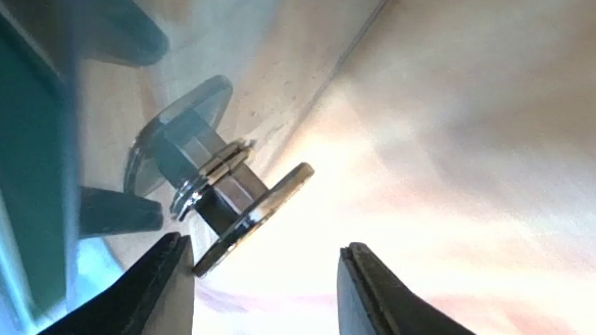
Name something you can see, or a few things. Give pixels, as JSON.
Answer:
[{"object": "small metal catch", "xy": [232, 203]}]

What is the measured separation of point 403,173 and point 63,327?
3.95 inches

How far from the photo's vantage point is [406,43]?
0.140 metres

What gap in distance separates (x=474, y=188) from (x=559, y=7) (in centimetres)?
5.3

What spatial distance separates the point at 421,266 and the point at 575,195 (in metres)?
0.063

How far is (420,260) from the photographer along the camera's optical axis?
0.615 ft

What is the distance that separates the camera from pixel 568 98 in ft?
0.395

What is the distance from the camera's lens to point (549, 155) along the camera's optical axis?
132mm

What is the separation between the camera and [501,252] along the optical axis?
16.0 cm

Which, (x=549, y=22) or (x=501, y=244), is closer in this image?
(x=549, y=22)

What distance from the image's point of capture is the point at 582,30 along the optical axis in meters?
0.110

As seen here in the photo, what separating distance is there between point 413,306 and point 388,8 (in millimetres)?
66

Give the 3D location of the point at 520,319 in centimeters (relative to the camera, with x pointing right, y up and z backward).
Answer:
(5.8, -3.9, -17.1)

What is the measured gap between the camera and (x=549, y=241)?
5.76 inches

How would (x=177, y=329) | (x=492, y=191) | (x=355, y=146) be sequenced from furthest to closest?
(x=355, y=146) → (x=492, y=191) → (x=177, y=329)

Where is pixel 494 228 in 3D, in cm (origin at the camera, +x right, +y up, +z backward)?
(4.6, -1.4, -15.7)

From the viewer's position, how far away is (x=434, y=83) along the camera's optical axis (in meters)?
0.142

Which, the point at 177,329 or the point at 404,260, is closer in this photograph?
the point at 177,329
